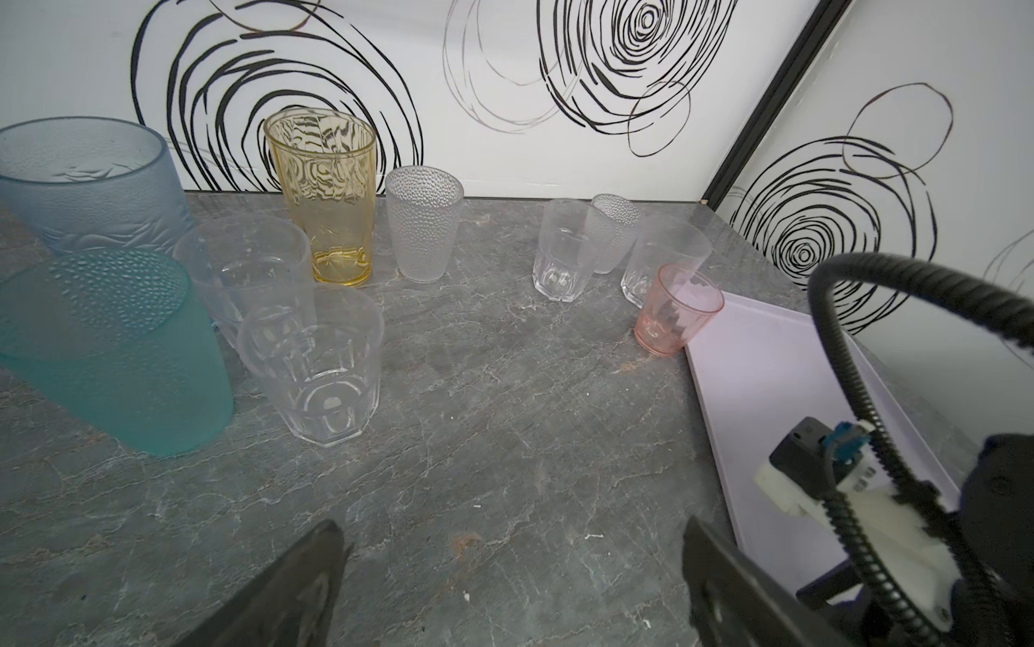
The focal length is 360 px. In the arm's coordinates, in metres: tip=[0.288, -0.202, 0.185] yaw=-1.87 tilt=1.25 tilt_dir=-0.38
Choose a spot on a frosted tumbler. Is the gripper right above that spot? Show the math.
Frosted tumbler: at (91, 187)
Going straight down, the gripper lands at: (440, 636)
Offset right in the picture ≈ -0.231 m
Offset up in the picture ≈ 0.169 m
Picture right, in the arm's axes = (cos(yaw), sin(yaw)) = (cos(-1.87), sin(-1.87)) = (-0.295, -0.956)
Picture up, in the arm's axes = (-sin(yaw), cos(yaw)) = (0.956, -0.295)
Move = offset right × picture right + offset up × picture up = -0.231 × (-0.295, -0.956) + 0.169 × (0.956, -0.295) = (0.230, 0.171) m
Target = tip + move = (0.288, -0.202) + (0.230, 0.171) = (0.518, -0.031) m
Distance to move = √(0.230² + 0.171²) = 0.287 m
Lined up (within 0.02 m)? 0.287 ≥ 0.02, so no
